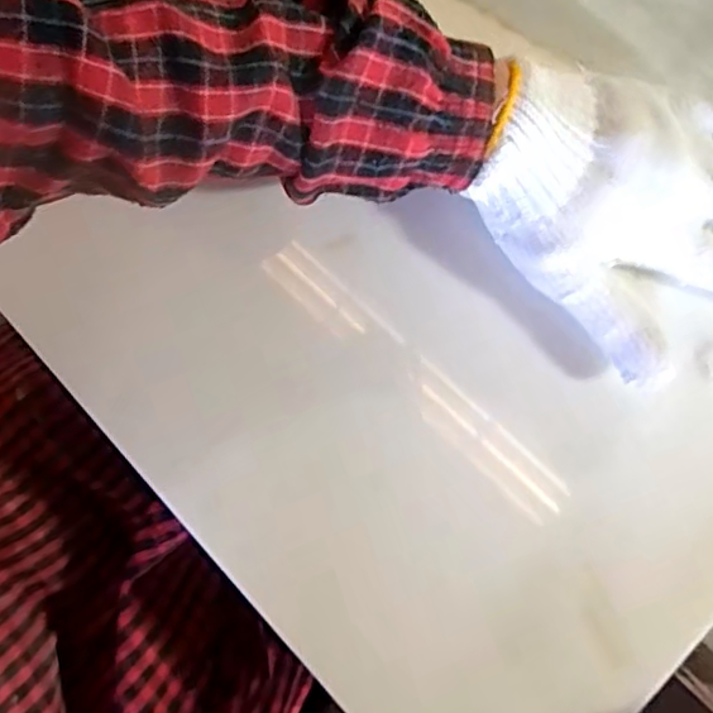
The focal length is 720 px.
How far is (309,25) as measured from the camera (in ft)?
0.780

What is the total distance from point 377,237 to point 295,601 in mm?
163

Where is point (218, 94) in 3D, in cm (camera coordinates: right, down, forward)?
(-4.5, -8.5, 21.9)

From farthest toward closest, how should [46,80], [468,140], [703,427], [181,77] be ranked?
1. [703,427]
2. [468,140]
3. [181,77]
4. [46,80]

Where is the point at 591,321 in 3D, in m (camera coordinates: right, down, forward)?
(0.099, -0.018, 0.308)

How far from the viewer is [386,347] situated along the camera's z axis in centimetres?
34.5

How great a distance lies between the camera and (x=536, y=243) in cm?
29.5

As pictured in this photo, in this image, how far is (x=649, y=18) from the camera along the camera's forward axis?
0.336 metres

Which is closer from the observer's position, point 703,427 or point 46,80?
point 46,80

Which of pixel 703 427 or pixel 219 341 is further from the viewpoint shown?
pixel 219 341

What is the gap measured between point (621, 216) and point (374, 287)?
114mm

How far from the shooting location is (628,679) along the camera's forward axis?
329mm

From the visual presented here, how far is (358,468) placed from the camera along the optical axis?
34.7 cm

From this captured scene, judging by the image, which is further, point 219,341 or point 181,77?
point 219,341

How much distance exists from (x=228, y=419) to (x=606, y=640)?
186 mm

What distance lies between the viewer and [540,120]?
0.275m

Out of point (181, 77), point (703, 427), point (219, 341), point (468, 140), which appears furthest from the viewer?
point (219, 341)

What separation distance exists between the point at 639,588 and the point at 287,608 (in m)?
0.149

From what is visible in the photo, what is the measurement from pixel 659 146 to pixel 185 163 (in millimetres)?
191

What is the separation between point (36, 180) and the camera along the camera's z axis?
23.3 centimetres

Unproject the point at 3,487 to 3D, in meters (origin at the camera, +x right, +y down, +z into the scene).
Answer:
(-0.192, 0.065, 0.411)

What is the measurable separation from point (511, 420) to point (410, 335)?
59 mm

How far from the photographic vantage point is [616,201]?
0.957 feet
